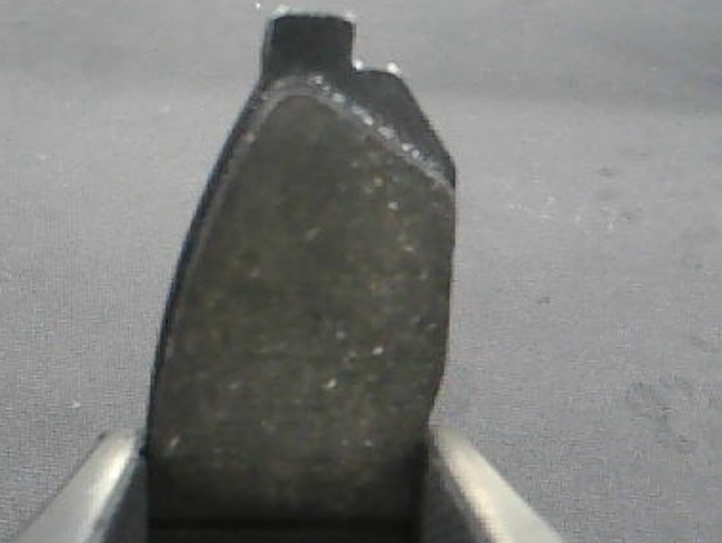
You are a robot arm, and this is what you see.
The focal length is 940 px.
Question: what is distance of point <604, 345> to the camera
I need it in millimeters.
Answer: 507 millimeters

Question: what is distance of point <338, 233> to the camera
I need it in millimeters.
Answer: 111 millimeters

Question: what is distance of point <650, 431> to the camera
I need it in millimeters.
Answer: 460 millimeters

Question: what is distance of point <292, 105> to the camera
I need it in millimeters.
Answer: 106 millimeters

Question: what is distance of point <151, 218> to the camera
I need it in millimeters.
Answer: 576 millimeters

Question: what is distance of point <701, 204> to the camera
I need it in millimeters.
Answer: 623 millimeters

